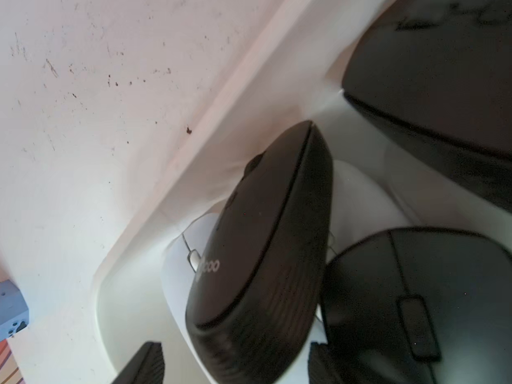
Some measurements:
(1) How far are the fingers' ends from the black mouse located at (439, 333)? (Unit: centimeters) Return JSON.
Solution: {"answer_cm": 6.2}
